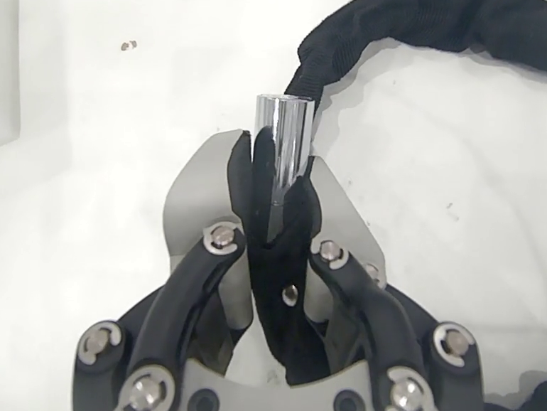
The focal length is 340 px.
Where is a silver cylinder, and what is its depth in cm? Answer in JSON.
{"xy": [283, 125], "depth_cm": 11.1}
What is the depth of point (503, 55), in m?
0.134
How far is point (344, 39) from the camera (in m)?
0.141
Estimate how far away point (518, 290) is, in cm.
11.8
